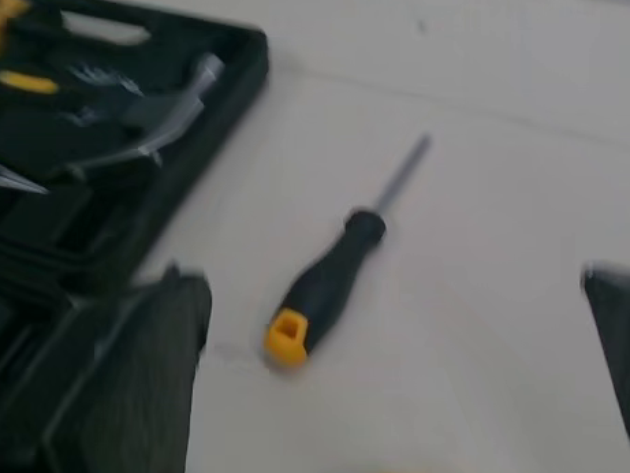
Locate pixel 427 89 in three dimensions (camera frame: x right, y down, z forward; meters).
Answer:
(0.070, -0.092, 0.337)

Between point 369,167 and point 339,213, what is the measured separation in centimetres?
3.7

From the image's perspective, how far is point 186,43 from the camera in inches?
13.41

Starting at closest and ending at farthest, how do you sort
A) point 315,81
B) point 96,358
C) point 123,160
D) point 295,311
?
point 96,358 → point 295,311 → point 123,160 → point 315,81

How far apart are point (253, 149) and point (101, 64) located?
0.105 m

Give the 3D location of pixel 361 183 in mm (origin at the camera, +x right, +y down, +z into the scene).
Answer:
(25, -28, 292)

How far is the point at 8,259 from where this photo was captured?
0.248 metres

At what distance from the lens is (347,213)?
0.918 ft

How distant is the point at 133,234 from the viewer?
25.6cm

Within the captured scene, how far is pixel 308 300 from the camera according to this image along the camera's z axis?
0.227 metres

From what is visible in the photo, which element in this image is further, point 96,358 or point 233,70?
point 233,70

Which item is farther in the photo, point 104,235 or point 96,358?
point 104,235

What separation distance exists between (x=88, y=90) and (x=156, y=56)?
1.80 inches

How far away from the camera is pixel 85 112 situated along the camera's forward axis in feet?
0.996

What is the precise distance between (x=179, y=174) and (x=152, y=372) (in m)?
0.218

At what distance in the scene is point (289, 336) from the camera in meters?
0.229

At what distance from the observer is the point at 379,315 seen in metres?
0.243

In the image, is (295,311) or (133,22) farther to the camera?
(133,22)

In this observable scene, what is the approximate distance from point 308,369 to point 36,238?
139 mm

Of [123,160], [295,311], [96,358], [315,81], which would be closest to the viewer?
[96,358]

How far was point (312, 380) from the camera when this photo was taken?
0.227m

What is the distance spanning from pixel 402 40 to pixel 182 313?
13.01 inches

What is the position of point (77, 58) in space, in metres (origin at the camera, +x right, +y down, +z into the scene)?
(-0.142, -0.106, 0.335)
